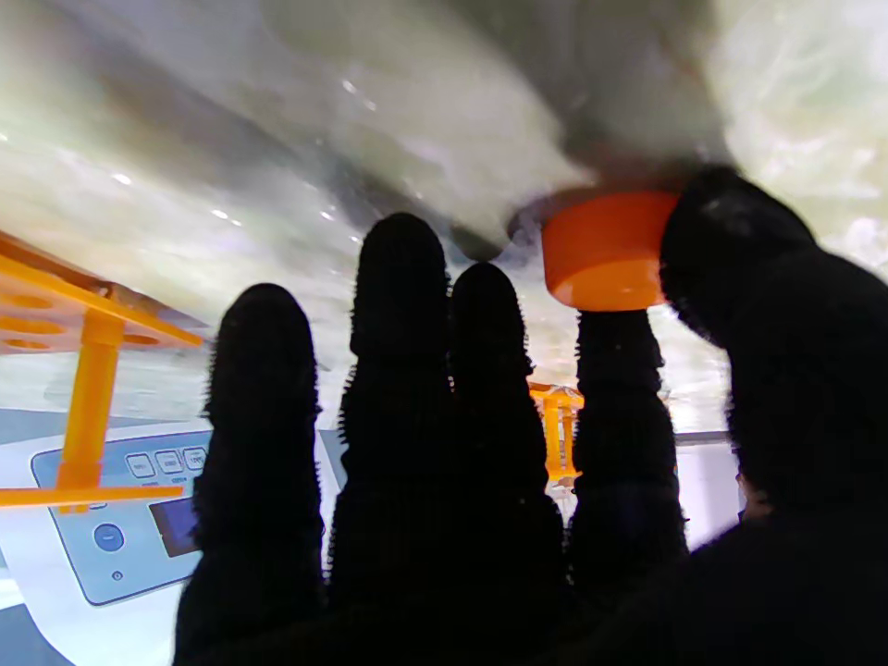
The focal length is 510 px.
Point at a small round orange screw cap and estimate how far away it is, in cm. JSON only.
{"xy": [603, 237], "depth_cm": 9.6}
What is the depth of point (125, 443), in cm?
55.4
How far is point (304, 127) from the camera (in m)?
0.07
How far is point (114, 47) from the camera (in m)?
0.06
